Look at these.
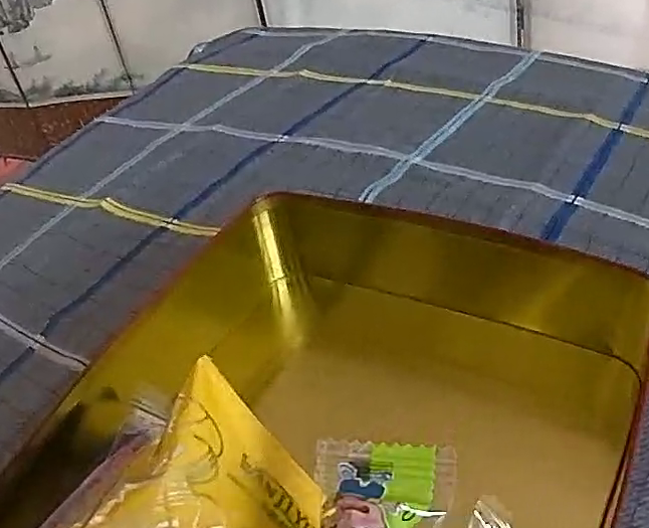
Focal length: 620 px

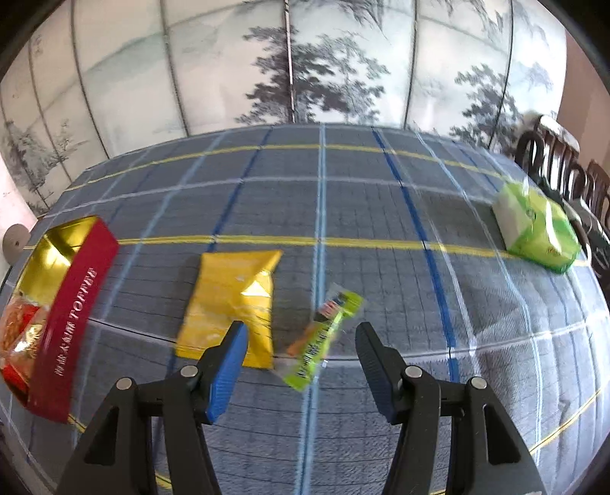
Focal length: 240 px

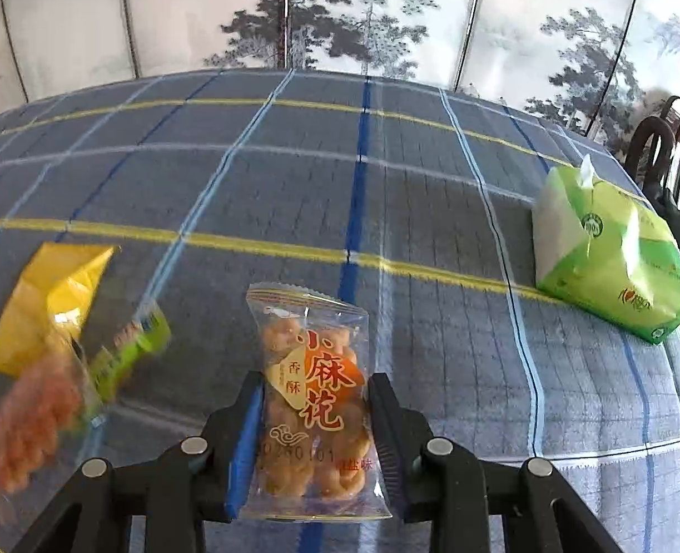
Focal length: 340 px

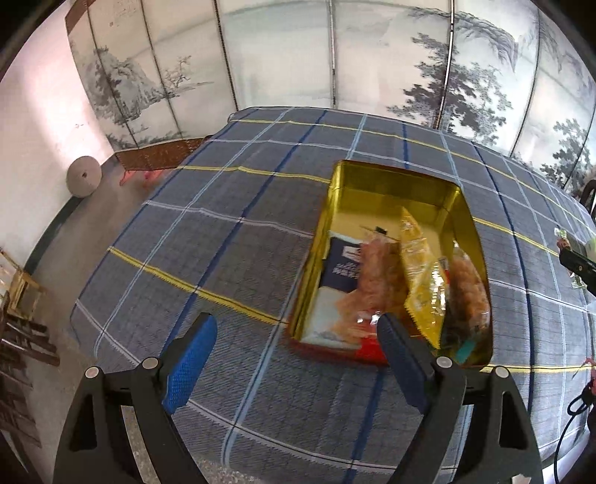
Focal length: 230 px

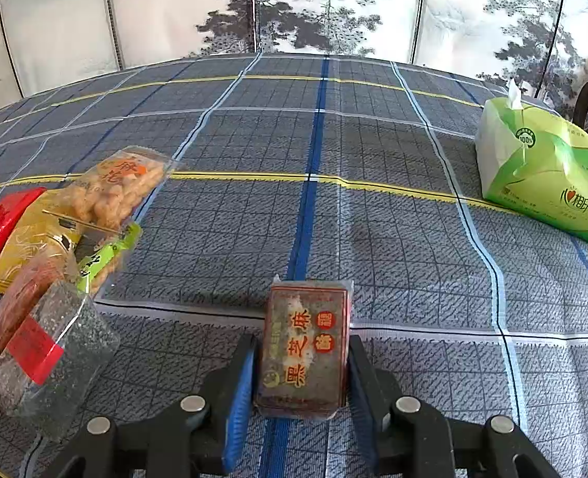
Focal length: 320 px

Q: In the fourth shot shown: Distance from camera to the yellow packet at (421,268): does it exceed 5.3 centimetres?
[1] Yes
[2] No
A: 1
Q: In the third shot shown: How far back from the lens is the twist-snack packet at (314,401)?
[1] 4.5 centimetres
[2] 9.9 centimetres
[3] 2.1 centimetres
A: 2
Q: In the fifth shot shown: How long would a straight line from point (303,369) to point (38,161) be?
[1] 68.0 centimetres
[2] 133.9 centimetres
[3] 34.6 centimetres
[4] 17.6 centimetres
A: 3
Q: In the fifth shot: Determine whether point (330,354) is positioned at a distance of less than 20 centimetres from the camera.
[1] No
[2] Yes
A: 2
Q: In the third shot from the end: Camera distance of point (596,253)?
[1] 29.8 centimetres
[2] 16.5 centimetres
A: 2
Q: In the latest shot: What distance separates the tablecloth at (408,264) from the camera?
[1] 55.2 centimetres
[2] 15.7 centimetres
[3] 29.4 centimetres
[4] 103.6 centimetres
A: 2
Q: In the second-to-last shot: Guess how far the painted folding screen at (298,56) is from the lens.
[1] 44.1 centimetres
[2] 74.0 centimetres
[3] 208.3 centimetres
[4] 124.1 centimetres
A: 2
